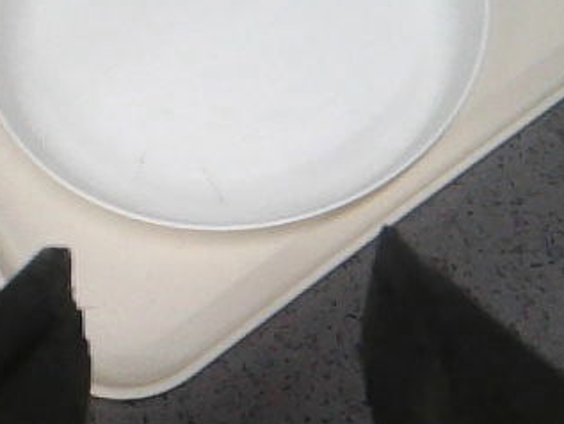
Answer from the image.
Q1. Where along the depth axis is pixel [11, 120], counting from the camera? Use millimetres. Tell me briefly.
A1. It's about 294 mm away.

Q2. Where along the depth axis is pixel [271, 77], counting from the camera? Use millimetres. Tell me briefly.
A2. It's about 314 mm away.

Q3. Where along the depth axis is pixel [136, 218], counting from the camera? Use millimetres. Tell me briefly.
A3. It's about 285 mm away.

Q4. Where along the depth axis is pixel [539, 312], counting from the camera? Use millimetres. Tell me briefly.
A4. It's about 280 mm away.

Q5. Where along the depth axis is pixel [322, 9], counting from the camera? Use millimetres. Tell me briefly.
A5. It's about 325 mm away.

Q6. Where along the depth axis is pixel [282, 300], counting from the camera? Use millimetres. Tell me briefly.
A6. It's about 275 mm away.

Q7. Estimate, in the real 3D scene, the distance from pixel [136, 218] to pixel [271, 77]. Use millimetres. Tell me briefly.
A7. Approximately 73 mm.

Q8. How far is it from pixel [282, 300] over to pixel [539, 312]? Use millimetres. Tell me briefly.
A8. About 79 mm.

